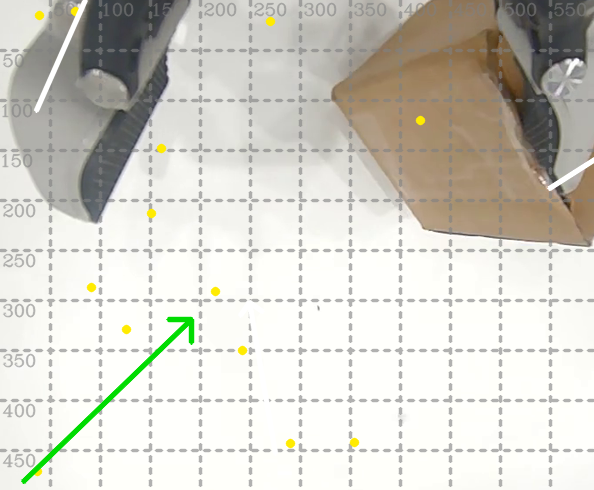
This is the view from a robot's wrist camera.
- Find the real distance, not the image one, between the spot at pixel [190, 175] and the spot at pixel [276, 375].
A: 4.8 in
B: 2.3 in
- A
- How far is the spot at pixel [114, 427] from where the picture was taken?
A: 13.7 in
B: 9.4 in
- B
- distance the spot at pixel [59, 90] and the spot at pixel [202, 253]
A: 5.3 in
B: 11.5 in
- A
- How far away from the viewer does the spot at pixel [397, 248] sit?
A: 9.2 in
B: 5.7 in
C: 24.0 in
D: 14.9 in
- A
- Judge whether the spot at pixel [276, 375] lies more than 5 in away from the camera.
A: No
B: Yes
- B
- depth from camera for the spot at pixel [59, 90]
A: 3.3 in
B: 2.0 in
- A
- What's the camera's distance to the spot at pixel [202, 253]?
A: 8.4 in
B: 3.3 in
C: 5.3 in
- A
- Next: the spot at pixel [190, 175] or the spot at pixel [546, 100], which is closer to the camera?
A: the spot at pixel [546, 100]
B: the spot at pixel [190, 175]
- A
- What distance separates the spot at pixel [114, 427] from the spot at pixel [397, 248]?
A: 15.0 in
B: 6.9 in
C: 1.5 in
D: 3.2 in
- B
